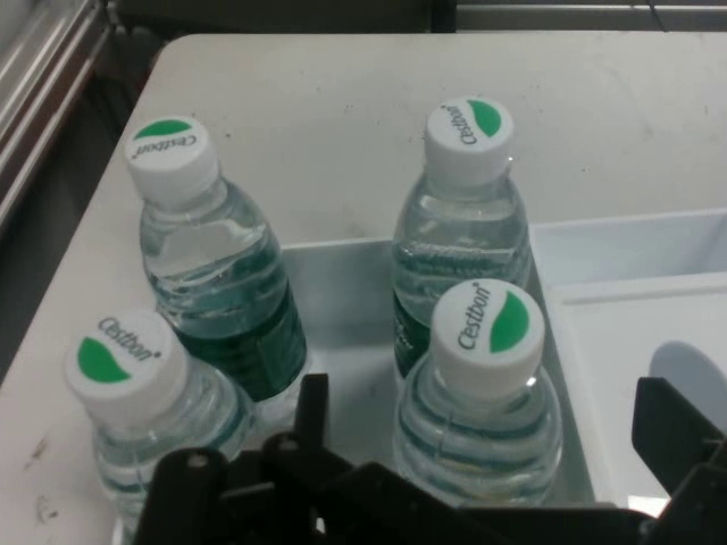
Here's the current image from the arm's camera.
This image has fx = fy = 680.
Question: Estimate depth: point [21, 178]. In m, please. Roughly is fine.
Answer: Point [21, 178] sits about 0.66 m away.

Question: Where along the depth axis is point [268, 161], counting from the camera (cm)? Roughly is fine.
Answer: It's 52 cm away.

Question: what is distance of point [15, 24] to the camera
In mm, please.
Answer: I'd estimate 728 mm.

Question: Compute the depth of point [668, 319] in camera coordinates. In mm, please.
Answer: I'd estimate 319 mm.

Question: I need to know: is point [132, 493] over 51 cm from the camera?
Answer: no

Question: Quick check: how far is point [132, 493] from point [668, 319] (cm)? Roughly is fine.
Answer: Around 24 cm.

